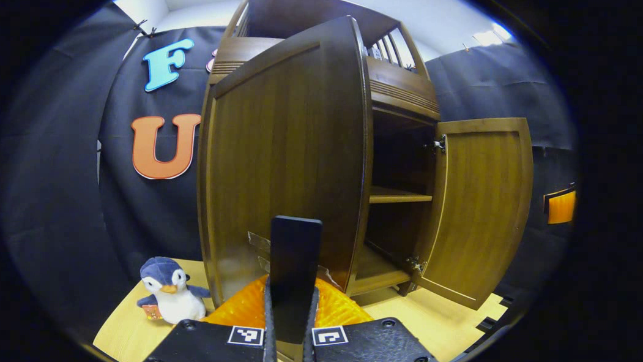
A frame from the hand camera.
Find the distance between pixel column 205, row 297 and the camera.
The camera is 0.312 m from pixel column 205, row 297.
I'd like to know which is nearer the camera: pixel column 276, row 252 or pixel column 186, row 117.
Going with pixel column 276, row 252.
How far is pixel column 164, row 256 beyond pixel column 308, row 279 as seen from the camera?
About 0.468 m.
